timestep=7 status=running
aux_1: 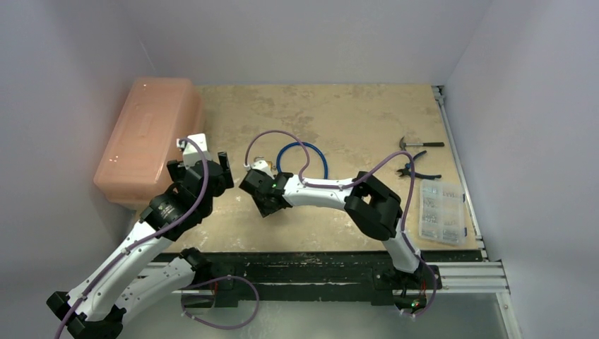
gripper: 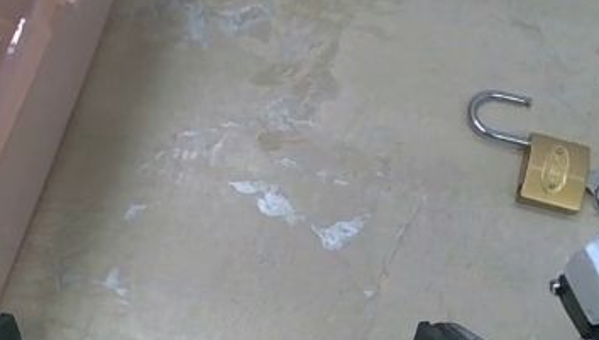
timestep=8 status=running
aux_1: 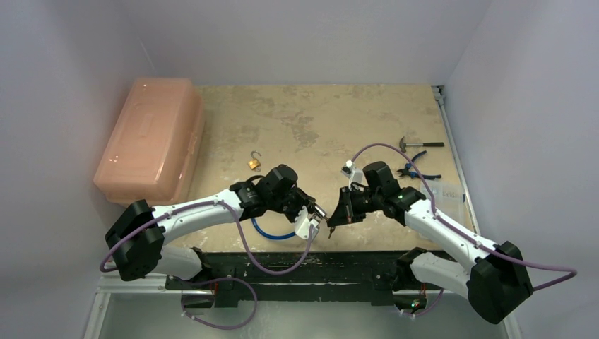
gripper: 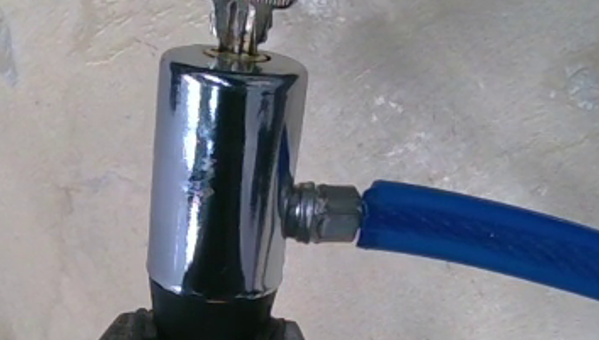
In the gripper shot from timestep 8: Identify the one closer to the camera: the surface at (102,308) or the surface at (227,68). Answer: The surface at (227,68).
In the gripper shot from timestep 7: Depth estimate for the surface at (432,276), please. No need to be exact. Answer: Approximately 15 inches.
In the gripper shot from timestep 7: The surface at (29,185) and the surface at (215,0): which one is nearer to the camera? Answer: Pretty sure it's the surface at (29,185).
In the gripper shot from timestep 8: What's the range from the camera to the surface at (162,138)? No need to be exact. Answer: About 5 inches from the camera.
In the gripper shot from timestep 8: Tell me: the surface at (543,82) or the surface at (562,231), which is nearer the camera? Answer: Looks like the surface at (562,231).
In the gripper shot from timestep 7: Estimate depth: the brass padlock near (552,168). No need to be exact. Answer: Depth: 15 inches.
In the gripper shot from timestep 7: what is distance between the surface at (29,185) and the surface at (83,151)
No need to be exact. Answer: 2 inches or so.
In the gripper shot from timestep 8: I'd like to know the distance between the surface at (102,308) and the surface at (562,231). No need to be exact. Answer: Roughly 10 inches in a straight line.
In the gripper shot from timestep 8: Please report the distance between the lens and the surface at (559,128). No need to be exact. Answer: Maybe 8 inches.
